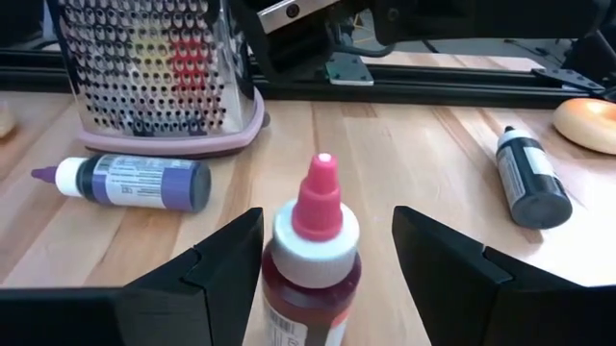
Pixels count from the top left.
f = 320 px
Prompt: In the camera's view, would moving the gripper a little to the left bring it sideways nearer to the orange donut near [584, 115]?
A. yes B. no
Response: B

Prompt: Picture this frame reflected across its vertical center line. On which side of the orange donut, right or left, does the small bottle near [125, 181] land?
A. right B. left
Response: A

Prompt: To move the view from the small bottle near [125, 181] over to the red candy colour bottle near [311, 256], should the frame pan left or right?
A. right B. left
Response: A

